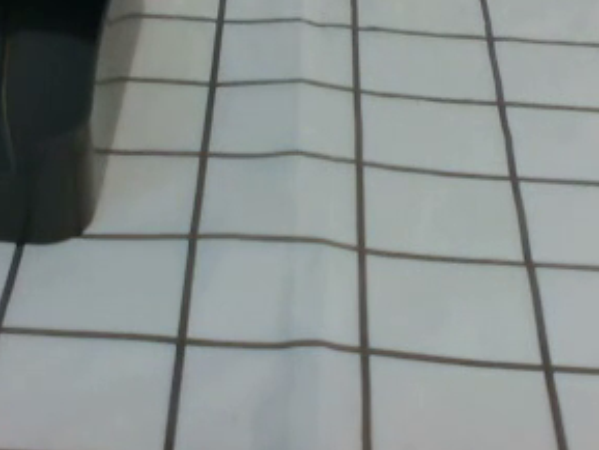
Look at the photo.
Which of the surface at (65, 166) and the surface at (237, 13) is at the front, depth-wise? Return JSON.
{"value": "surface at (65, 166)"}

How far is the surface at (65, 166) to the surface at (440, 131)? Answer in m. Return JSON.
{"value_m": 0.133}

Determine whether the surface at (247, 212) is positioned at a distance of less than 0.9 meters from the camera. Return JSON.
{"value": true}

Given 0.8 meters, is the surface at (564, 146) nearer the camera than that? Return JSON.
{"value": true}

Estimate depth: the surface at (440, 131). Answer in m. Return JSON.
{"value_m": 0.416}

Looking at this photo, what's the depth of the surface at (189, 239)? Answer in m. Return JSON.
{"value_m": 0.366}

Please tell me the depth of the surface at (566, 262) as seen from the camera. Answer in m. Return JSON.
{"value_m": 0.376}

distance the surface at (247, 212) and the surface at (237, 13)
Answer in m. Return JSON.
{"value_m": 0.110}

